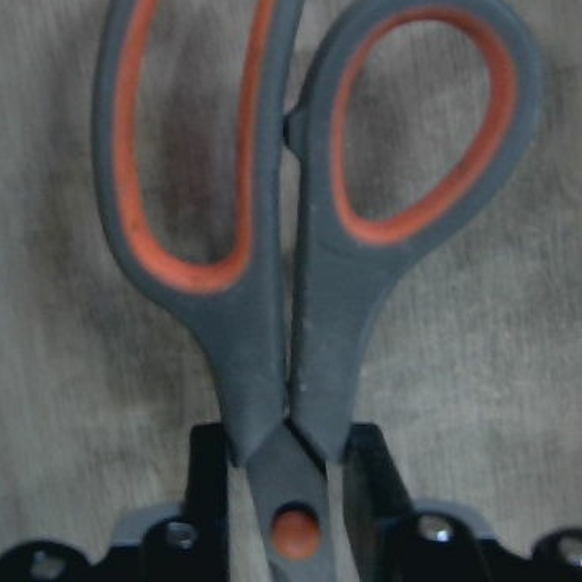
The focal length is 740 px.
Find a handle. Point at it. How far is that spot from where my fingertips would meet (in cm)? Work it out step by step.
Where the fingertips would meet: at (285, 468), depth: about 16.0 cm
Handle: at (225, 299), depth: about 13.9 cm
Ahead = object depth - fingertip depth = 13.9 - 16.0 = -2.1 cm
Right of the fingertips: about -1.3 cm
Down from the fingertips: about -3.9 cm
Distance = sqrt(ahead^2 + right^2 + down^2) = sqrt((-2.1)^2 + (-1.3)^2 + (-3.9)^2) = 4.6 cm
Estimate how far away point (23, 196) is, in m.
0.161
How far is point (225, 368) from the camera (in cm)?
14.2
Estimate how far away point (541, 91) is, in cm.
14.4
